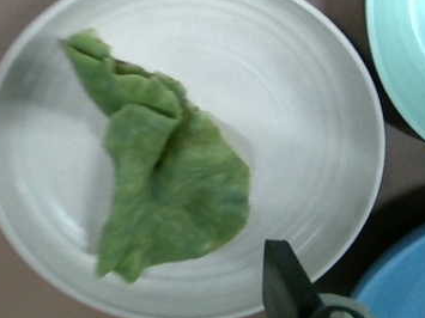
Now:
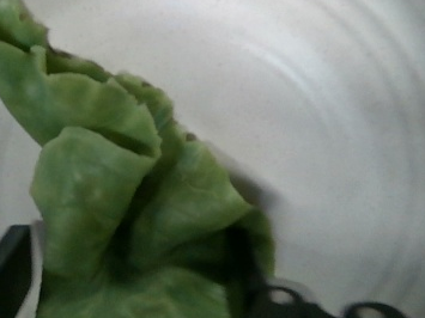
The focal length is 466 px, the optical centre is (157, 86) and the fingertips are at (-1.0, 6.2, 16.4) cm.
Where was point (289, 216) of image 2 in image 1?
[256, 155]
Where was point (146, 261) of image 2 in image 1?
[171, 183]
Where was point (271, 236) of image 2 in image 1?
[246, 167]
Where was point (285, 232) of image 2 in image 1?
[254, 164]
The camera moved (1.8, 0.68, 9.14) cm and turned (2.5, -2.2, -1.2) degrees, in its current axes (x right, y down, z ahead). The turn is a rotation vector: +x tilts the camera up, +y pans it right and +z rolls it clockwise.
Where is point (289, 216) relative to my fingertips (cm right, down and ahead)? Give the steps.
In image 1: (256, 155)
Lens distortion: small
With the camera's turn undone = (256, 155) rotated by (-2.5, 2.2, 1.2) degrees = (274, 179)
Shift in y = 179 - 216 = -37 px
Pixels from centre = 179 - 86 = 93 px
Depth = (focal length × move down - pixels from centre × move ahead) / shift = (466 × 0.68 - 93 × 9.14) / (-37) = (316.88 - 850.02) / (-37) = -533.14 / (-37) = 14.4 cm
Right of the camera = (x - centre x) × depth / focal length = (289 - 157) × 14.4 / 466 = 4.1 cm
Down from the camera = (y - centre y) × depth / focal length = (216 - 86) × 14.4 / 466 = 4.0 cm
From the fingertips = (right, down, depth) - fingertips = (4.1, 4.0, 14.4) - (-1.0, 6.2, 16.4) = (5.1, -2.2, -2.0) cm
Would the fingertips close on that exact spot? no
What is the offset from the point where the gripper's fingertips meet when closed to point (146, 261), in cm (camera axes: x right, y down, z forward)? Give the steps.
In image 1: (171, 183)
Lens distortion: small
With the camera's turn undone = (171, 183) rotated by (-2.5, 2.2, 1.2) degrees = (187, 205)
Shift in y = 205 - 261 = -56 px
Pixels from centre = 205 - 86 = 119 px
Depth = (focal length × move down - pixels from centre × move ahead) / shift = (466 × 0.68 - 119 × 9.14) / (-56) = (316.88 - 1087.66) / (-56) = -770.78 / (-56) = 13.8 cm
Right of the camera = (x - centre x) × depth / focal length = (146 - 157) × 13.8 / 466 = -0.3 cm
Down from the camera = (y - centre y) × depth / focal length = (261 - 86) × 13.8 / 466 = 5.2 cm
From the fingertips = (right, down, depth) - fingertips = (-0.3, 5.2, 13.8) - (-1.0, 6.2, 16.4) = (0.7, -1.0, -2.6) cm
Would the fingertips close on that exact spot? maybe
